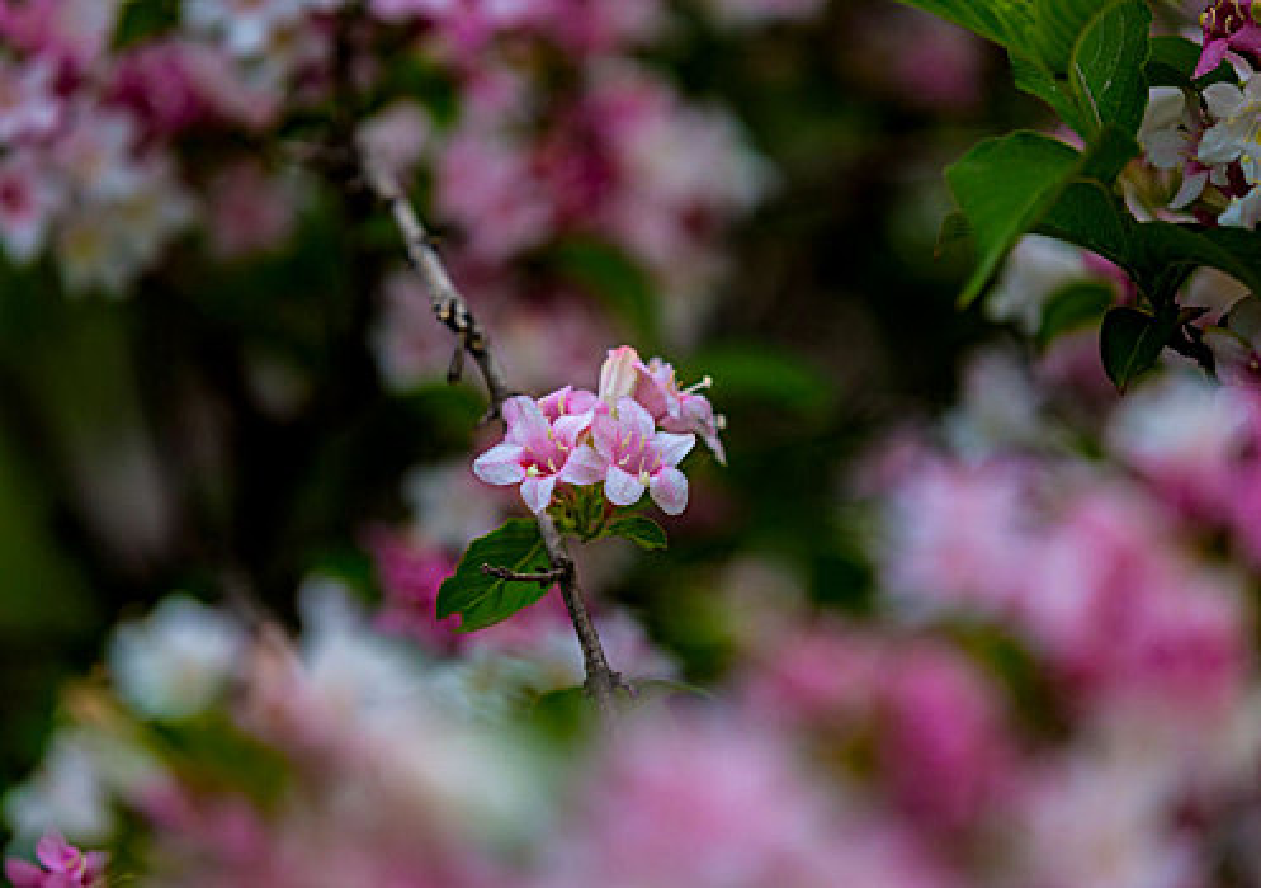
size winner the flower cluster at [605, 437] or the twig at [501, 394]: twig
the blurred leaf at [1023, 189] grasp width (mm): 33
